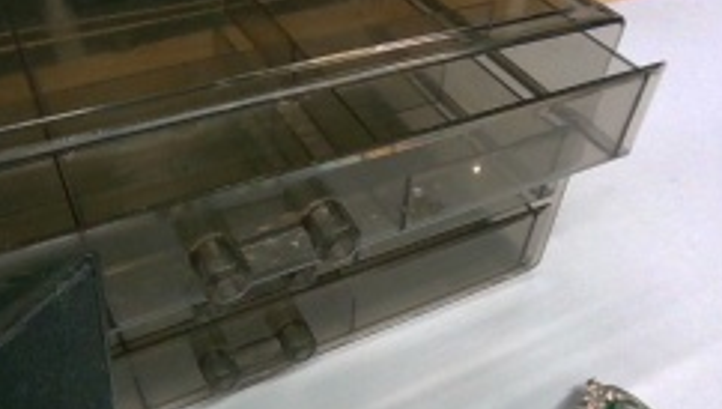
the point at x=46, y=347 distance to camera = 7.4 cm
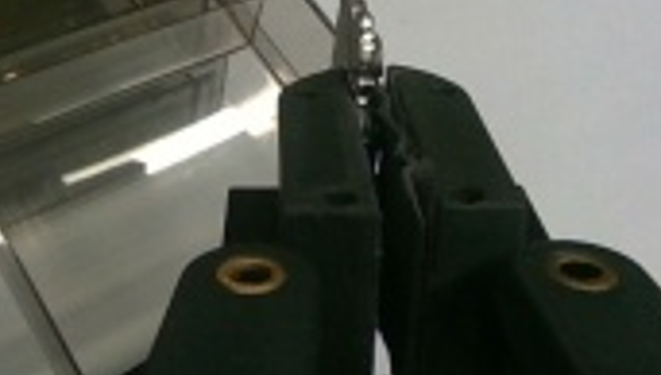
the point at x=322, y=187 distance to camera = 8.4 cm
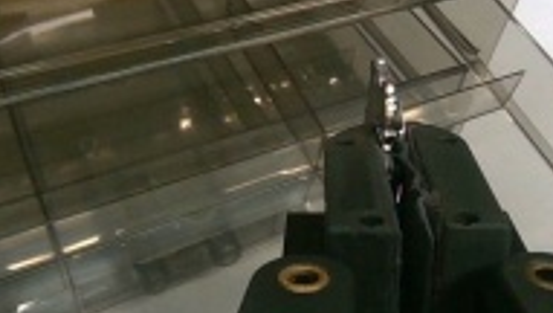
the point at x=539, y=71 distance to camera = 18.4 cm
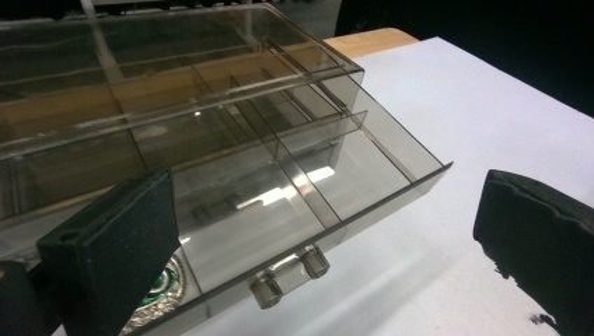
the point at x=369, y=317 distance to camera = 20.4 cm
